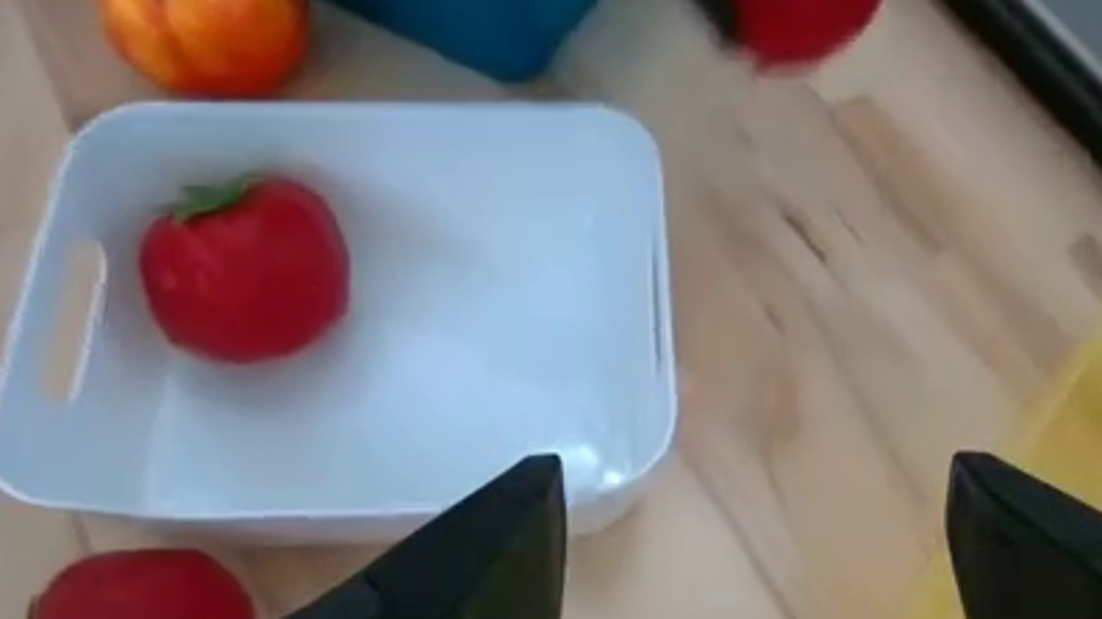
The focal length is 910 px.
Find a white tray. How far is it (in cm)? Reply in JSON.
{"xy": [492, 362], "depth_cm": 35.6}
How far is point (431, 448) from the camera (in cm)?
33.9
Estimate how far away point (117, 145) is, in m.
0.30
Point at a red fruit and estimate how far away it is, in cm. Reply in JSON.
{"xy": [248, 251], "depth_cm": 30.1}
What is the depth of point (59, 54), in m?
0.41
